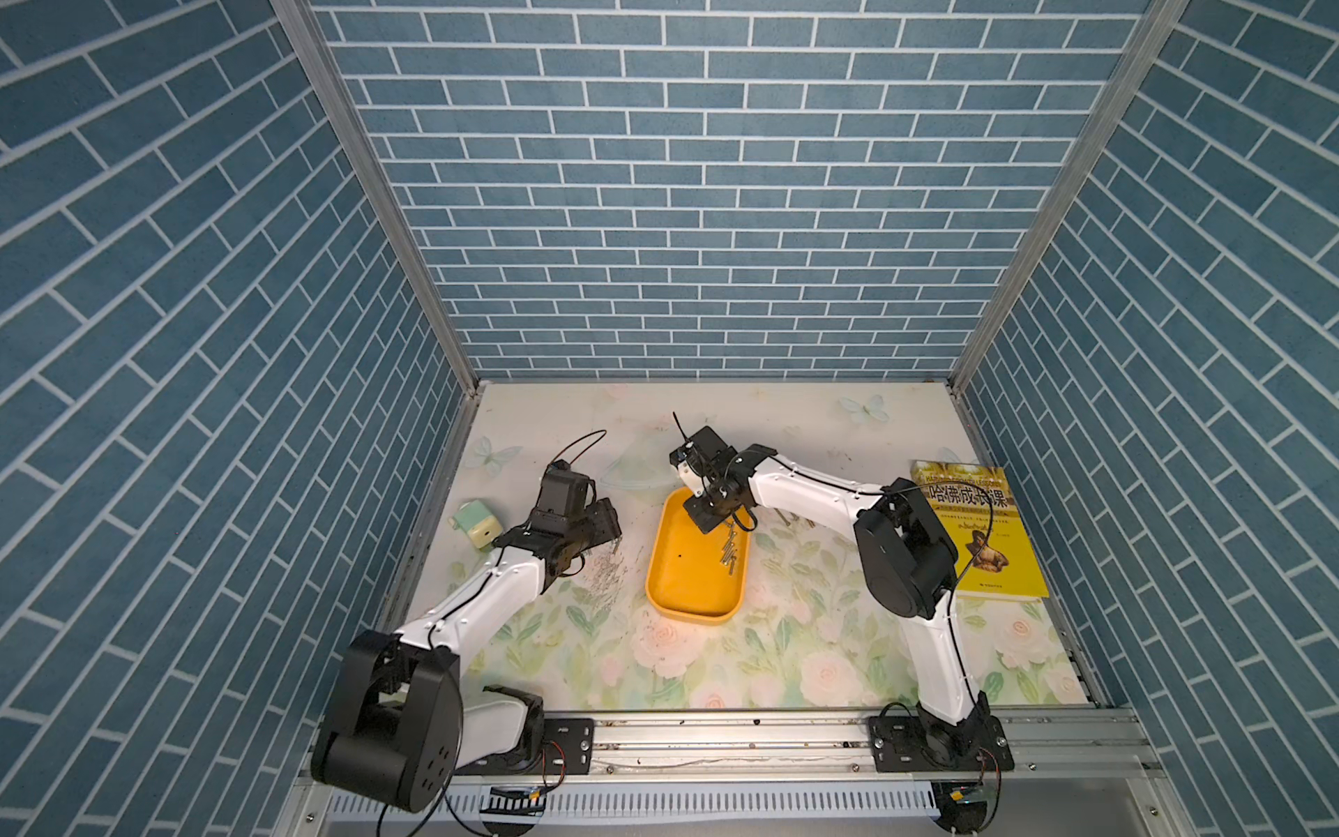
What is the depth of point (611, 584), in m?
0.913
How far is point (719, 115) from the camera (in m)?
0.822
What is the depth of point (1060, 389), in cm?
93.7
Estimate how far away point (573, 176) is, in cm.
89.6
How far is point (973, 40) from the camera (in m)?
0.750
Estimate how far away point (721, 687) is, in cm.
81.1
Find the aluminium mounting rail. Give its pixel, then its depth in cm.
(1047, 743), 77.0 cm
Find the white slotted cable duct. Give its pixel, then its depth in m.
(902, 798), 0.716 m
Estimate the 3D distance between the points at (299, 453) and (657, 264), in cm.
67.6
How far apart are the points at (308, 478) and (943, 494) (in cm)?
107.4
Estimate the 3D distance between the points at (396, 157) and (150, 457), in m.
0.598
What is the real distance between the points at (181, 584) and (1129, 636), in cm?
125.7
